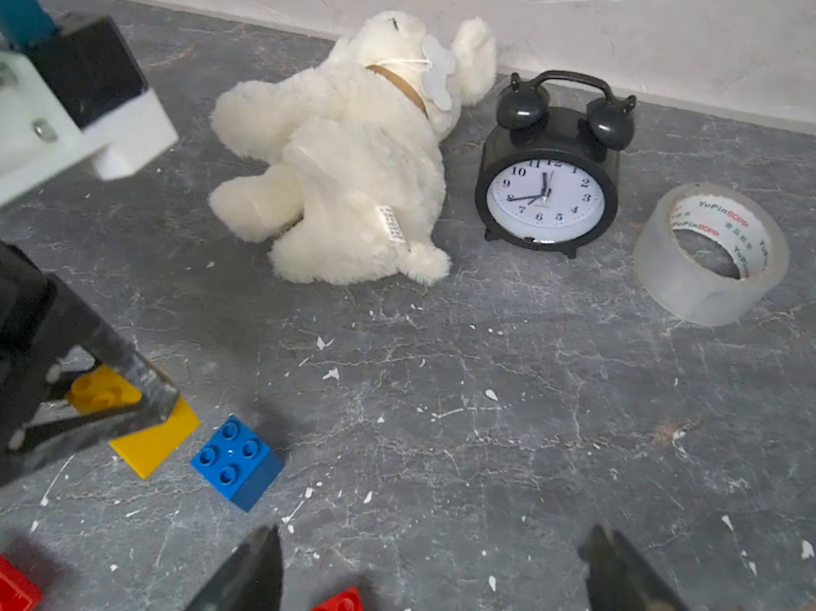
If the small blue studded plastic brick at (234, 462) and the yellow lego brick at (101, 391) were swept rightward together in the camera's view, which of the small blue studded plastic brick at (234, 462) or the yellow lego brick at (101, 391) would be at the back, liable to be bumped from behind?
the yellow lego brick
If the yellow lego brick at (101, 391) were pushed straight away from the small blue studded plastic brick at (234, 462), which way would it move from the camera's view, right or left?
left
